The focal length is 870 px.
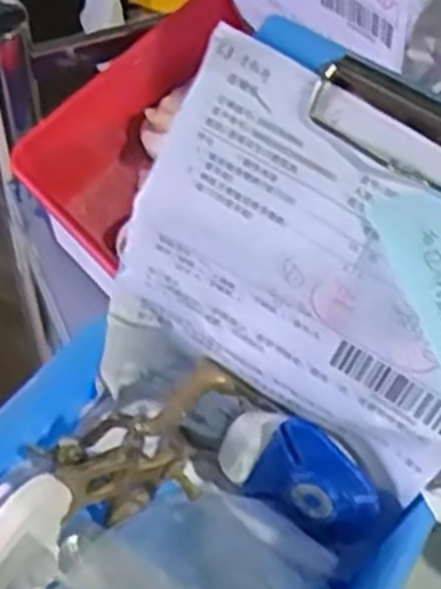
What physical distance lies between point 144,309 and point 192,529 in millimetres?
93

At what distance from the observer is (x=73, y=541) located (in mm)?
365

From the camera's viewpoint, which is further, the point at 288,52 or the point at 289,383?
the point at 289,383

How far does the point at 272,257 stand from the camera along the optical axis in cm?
31.8

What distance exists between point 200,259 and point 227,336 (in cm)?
3.6

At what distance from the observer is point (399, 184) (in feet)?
0.957

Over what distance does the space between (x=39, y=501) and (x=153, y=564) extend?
3.37 inches

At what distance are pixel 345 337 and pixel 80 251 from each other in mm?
245

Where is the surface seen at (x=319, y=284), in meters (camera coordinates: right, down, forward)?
(0.035, -0.004, 0.314)

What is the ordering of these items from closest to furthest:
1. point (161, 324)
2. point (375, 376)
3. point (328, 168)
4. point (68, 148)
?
point (328, 168), point (375, 376), point (161, 324), point (68, 148)

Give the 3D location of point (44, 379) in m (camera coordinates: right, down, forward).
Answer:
(-0.069, 0.033, 0.349)

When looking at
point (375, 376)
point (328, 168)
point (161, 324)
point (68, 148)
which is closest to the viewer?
point (328, 168)

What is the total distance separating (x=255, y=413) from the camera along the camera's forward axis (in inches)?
14.43

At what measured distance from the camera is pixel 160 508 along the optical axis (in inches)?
14.86

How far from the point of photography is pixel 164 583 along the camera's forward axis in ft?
1.160

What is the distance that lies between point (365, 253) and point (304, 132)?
0.047 metres

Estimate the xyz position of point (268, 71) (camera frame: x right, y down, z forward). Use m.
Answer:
(0.017, -0.078, 0.297)

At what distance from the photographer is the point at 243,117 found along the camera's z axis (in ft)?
0.987

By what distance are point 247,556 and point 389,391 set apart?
92 mm

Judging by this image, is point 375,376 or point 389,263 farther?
point 375,376

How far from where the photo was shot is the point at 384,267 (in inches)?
11.80

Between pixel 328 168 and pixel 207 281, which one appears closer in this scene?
pixel 328 168

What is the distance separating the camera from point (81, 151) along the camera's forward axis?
52.3cm
